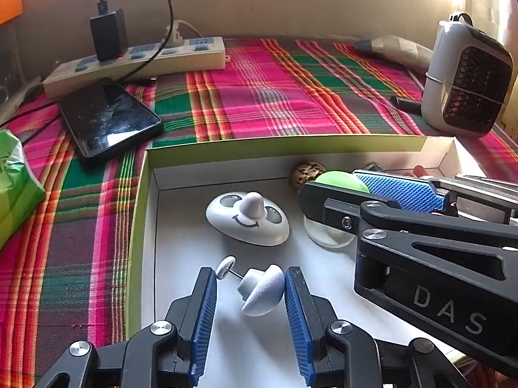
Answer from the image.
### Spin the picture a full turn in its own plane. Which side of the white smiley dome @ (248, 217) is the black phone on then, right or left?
left

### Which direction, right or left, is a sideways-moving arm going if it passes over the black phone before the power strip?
right

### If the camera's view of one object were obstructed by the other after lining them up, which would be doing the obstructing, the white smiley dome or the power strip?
the white smiley dome

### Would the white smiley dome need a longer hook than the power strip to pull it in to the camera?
no

